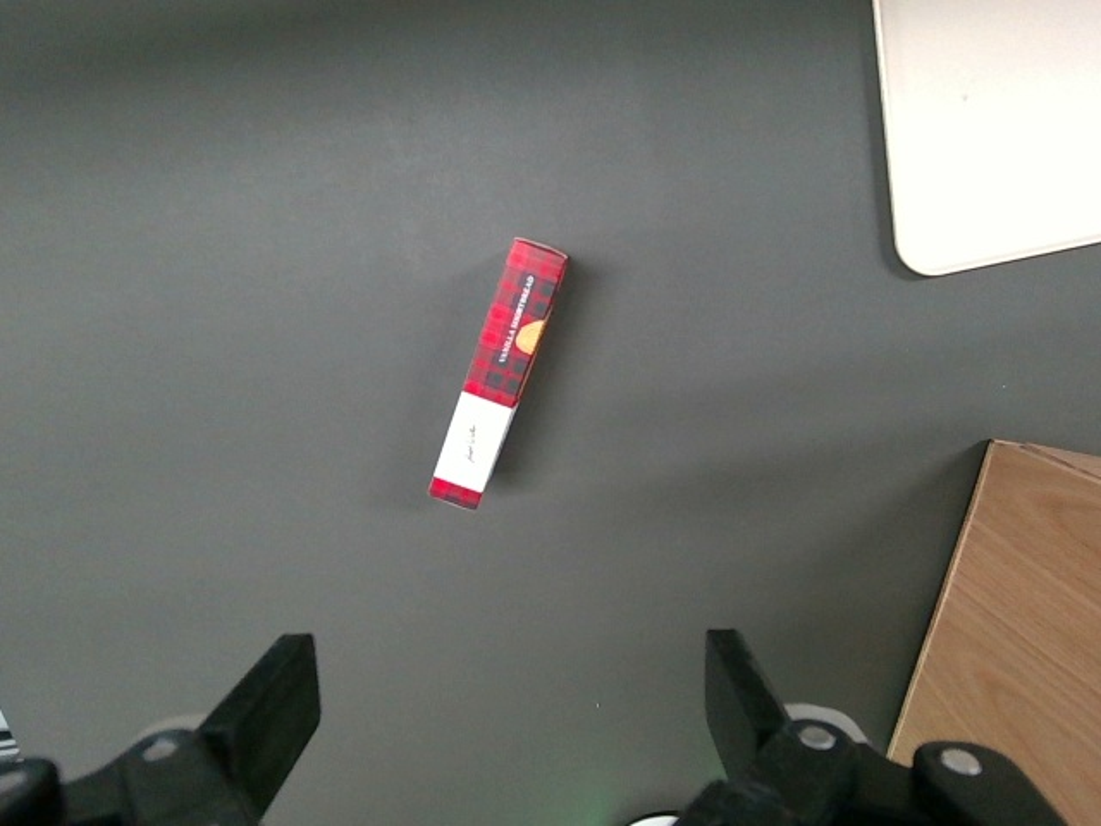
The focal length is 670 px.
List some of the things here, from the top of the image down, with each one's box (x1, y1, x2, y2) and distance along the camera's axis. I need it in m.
1. white tray: [874, 0, 1101, 275]; 0.533 m
2. red plaid box: [428, 239, 568, 509]; 0.504 m

